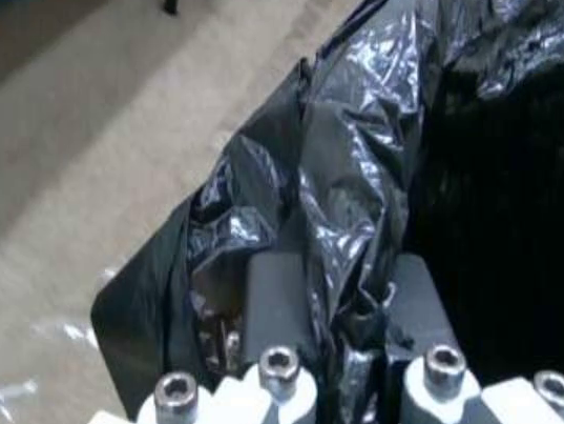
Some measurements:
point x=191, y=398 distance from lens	91 mm
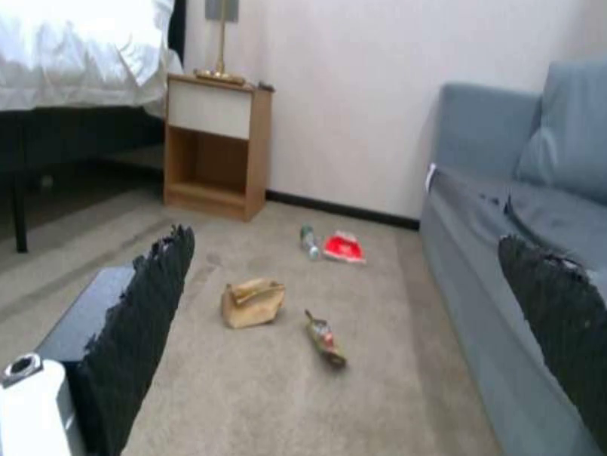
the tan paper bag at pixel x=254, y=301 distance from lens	966 mm
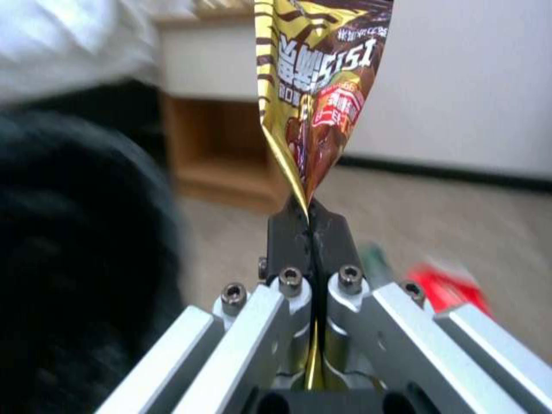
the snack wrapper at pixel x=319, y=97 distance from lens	136 mm
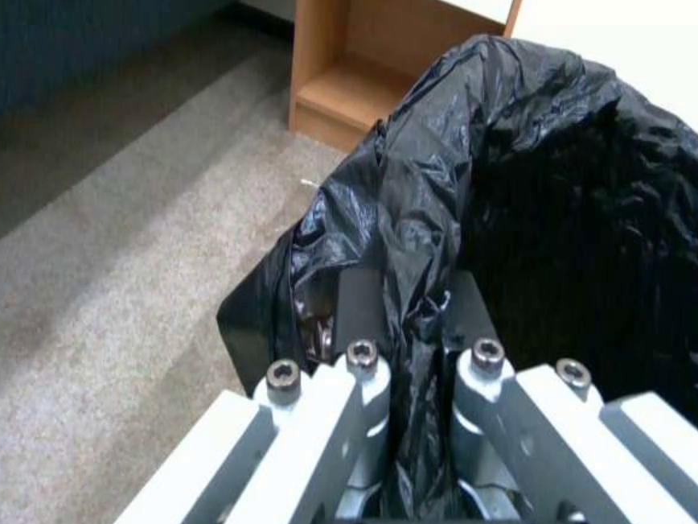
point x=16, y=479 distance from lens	380 mm
